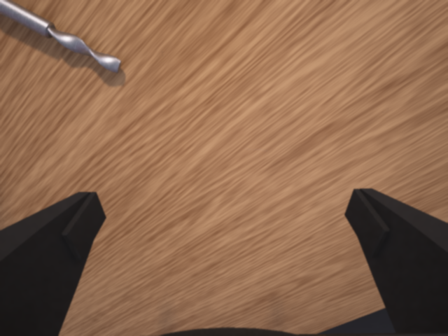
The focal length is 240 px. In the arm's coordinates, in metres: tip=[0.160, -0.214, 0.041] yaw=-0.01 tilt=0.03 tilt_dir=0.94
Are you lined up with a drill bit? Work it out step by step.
Drill bit: at (51, 31)
Where the gripper would land: (221, 113)
Error right in the image ~ -0.113 m
Error up in the image ~ 0.063 m
Image right, in the arm's axes = (cos(yaw), sin(yaw)) = (cos(-0.01), sin(-0.01)) = (1.000, -0.010)
Image up, in the arm's axes = (-sin(yaw), cos(yaw)) = (0.010, 1.000)
Move = error right * image right + error up * image up = -0.113 * (1.000, -0.010) + 0.063 * (0.010, 1.000) = (-0.112, 0.064) m
Goal = tip + move = (0.160, -0.214) + (-0.112, 0.064) = (0.048, -0.150) m
Distance to move = sqrt((-0.112)**2 + 0.064**2) = 0.129 m
Lined up (within 0.02 m)? 0.129 >= 0.02, so no
